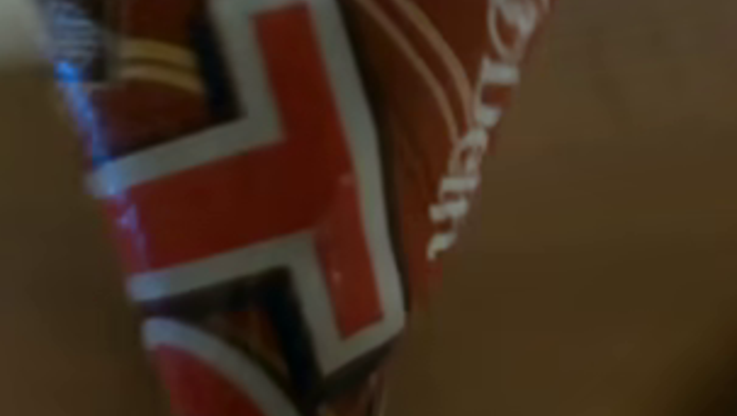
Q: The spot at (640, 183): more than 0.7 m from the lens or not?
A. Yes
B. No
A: B
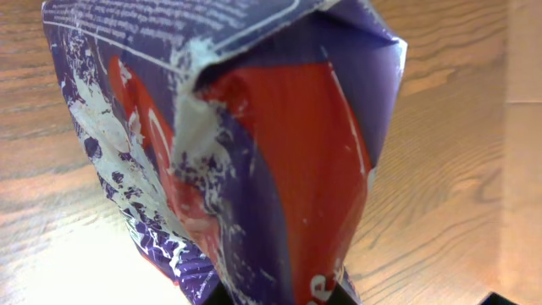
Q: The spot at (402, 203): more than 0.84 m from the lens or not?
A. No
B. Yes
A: A
